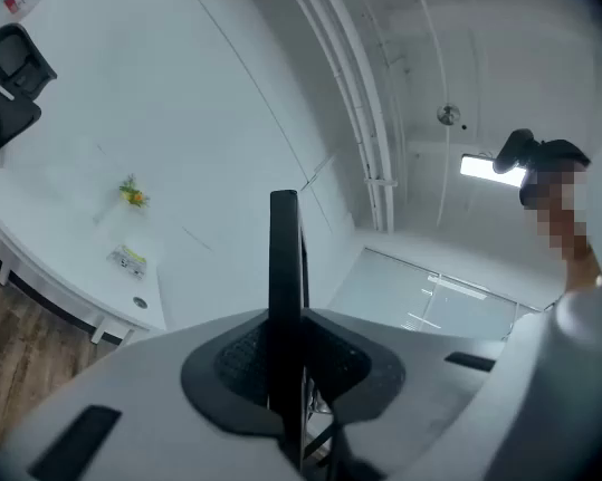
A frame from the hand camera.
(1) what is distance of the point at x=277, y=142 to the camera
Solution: Approximately 45.2 cm.
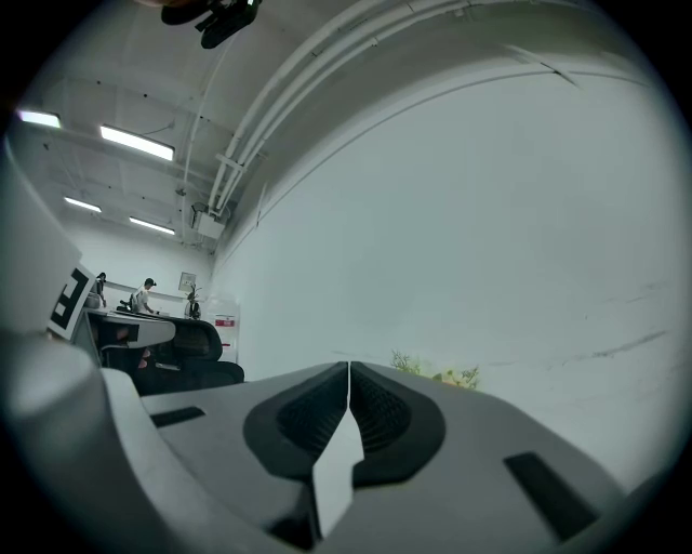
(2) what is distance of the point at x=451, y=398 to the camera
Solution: Approximately 5.3 cm.
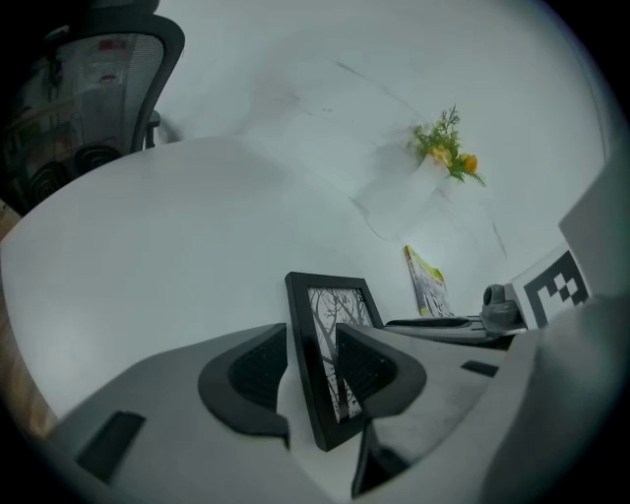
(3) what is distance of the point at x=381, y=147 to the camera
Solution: Approximately 34.0 cm.
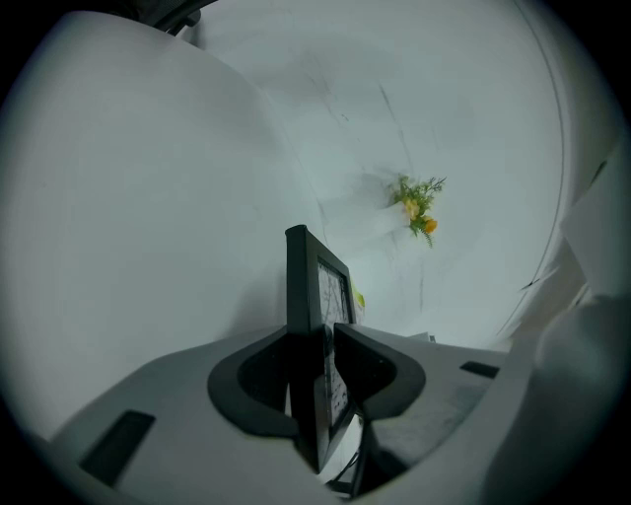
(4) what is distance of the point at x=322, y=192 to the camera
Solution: Approximately 45.3 cm.
